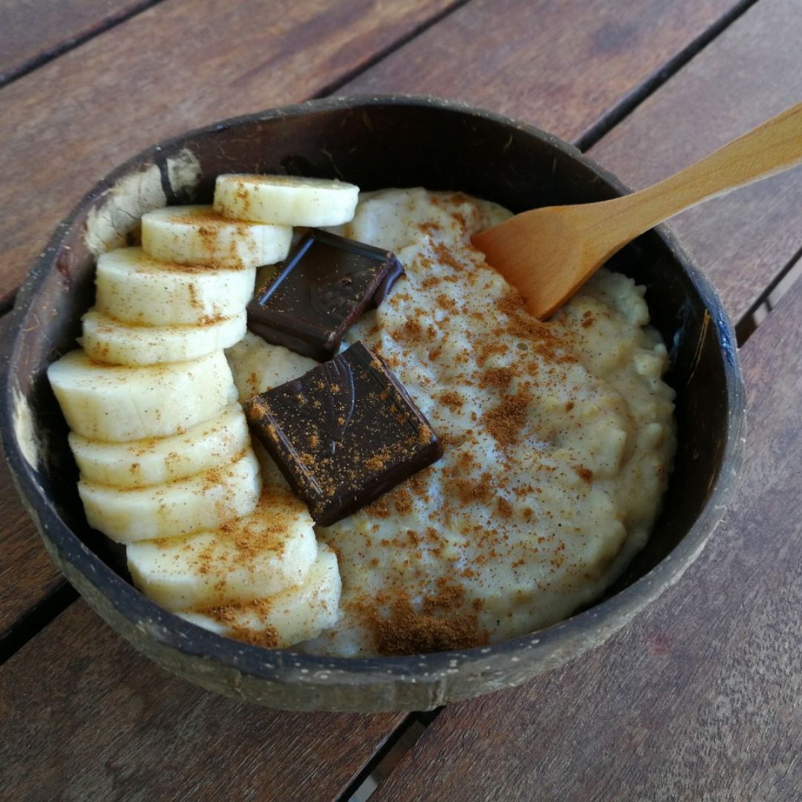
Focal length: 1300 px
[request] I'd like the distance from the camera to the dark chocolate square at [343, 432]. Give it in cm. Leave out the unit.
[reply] 24.0
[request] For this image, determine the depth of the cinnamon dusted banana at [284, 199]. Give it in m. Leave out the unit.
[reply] 0.252
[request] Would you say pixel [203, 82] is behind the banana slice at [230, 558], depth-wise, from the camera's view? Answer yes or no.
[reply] Yes.
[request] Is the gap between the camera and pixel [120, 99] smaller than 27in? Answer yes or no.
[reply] Yes.
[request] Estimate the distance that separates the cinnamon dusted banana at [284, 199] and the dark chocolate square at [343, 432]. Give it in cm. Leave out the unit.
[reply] 4.8
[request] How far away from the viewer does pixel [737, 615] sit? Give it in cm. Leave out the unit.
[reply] 24.7
